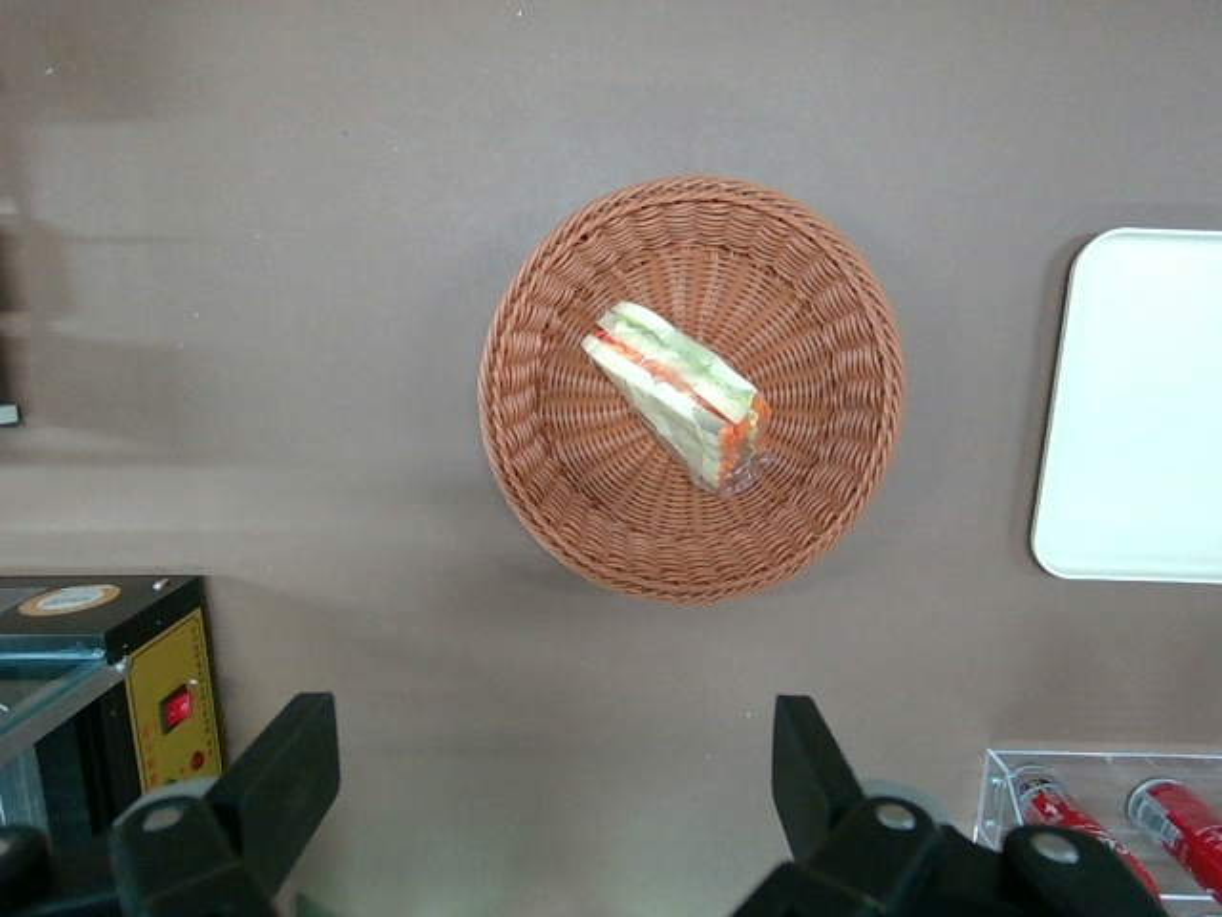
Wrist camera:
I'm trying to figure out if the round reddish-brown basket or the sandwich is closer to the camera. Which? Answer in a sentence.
In the depth comparison of the round reddish-brown basket and the sandwich, the closer one is the sandwich.
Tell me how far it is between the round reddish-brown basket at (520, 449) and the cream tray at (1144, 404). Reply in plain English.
Straight-line distance, the round reddish-brown basket to the cream tray: 473 mm.
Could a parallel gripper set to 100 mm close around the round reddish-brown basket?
no
